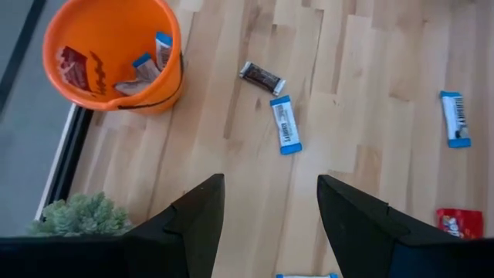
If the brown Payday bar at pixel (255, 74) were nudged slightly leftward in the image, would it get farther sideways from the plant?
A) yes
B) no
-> B
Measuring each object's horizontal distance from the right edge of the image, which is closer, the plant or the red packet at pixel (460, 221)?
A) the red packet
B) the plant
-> A
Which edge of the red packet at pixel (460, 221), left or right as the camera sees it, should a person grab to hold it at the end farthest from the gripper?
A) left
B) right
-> B
